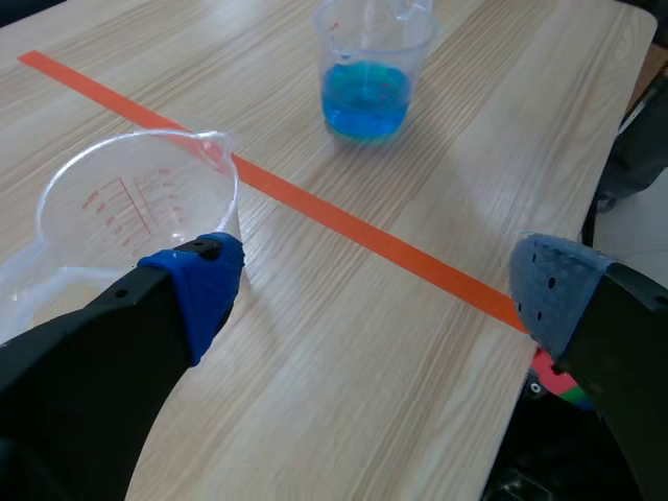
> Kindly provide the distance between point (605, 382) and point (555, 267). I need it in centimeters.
2.7 centimeters
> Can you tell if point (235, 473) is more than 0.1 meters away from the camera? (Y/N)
Y
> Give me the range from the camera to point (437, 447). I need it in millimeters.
216 millimeters
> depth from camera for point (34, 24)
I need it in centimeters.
43.6 centimeters
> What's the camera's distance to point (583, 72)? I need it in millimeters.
446 millimeters
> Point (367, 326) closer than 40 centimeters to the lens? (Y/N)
Y
